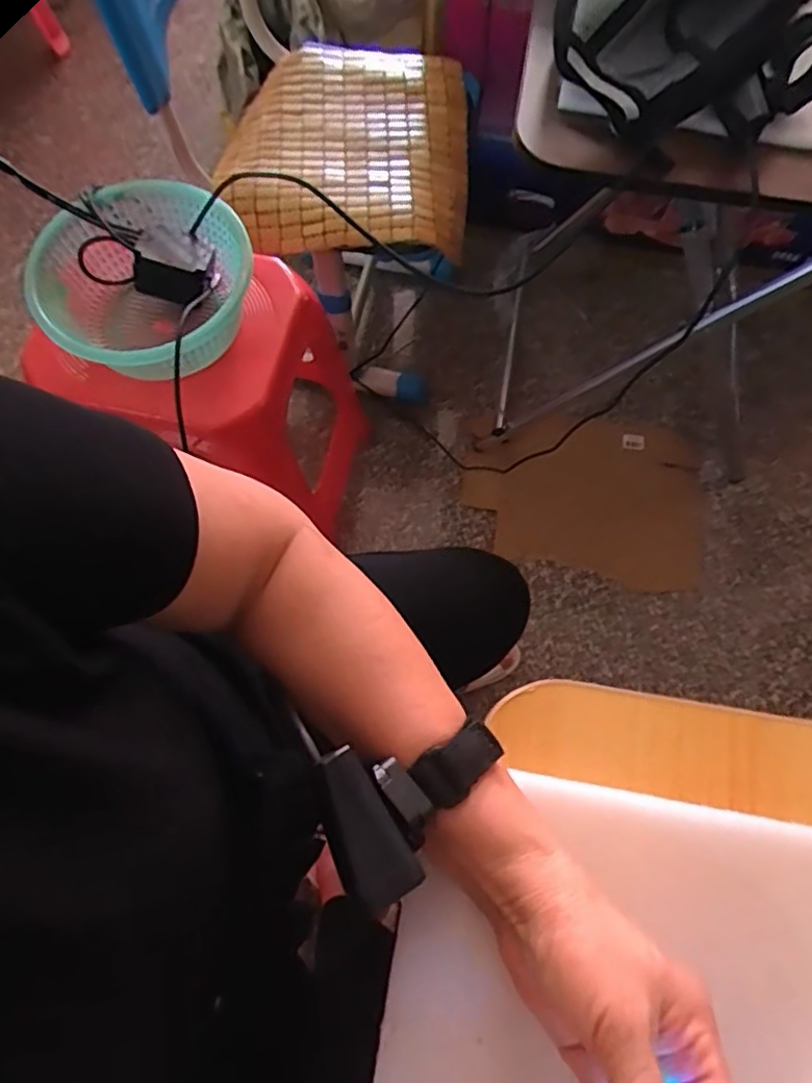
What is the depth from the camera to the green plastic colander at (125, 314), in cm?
72.8
